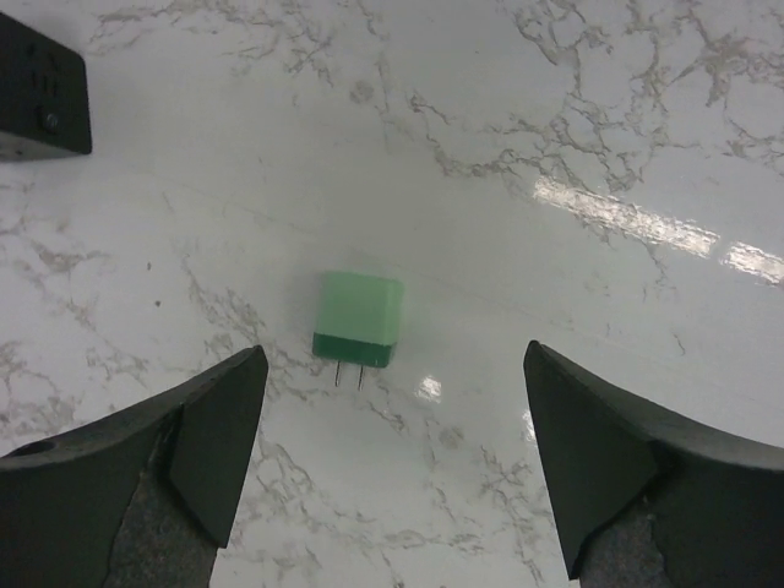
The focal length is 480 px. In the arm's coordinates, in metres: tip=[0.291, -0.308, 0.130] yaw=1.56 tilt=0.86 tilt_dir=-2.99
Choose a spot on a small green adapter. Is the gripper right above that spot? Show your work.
Small green adapter: pixel (358, 327)
Going straight down, the gripper lands at: (435, 323)
Offset right in the picture ≈ -0.035 m
Offset up in the picture ≈ 0.000 m
Picture right, in the arm's axes = (cos(yaw), sin(yaw)) = (cos(1.56), sin(1.56)) = (0.011, 1.000)
Picture up, in the arm's axes = (-sin(yaw), cos(yaw)) = (-1.000, 0.011)
Move = offset right × picture right + offset up × picture up = -0.035 × (0.011, 1.000) + 0.000 × (-1.000, 0.011) = (0.000, -0.035) m
Goal = tip + move = (0.291, -0.308) + (0.000, -0.035) = (0.291, -0.343) m
Distance to move = √(0.000² + (-0.035)²) = 0.035 m
Lined up (within 0.02 m)? 0.035 ≥ 0.02, so no
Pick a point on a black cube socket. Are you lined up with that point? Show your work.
Black cube socket: pixel (44, 107)
Going straight down, the gripper lands at: (435, 323)
Offset right in the picture ≈ -0.200 m
Offset up in the picture ≈ 0.115 m
Picture right, in the arm's axes = (cos(yaw), sin(yaw)) = (cos(1.56), sin(1.56)) = (0.011, 1.000)
Picture up, in the arm's axes = (-sin(yaw), cos(yaw)) = (-1.000, 0.011)
Move = offset right × picture right + offset up × picture up = -0.200 × (0.011, 1.000) + 0.115 × (-1.000, 0.011) = (-0.117, -0.199) m
Goal = tip + move = (0.291, -0.308) + (-0.117, -0.199) = (0.174, -0.507) m
Distance to move = √((-0.117)² + (-0.199)²) = 0.231 m
Lined up (within 0.02 m)? 0.231 ≥ 0.02, so no
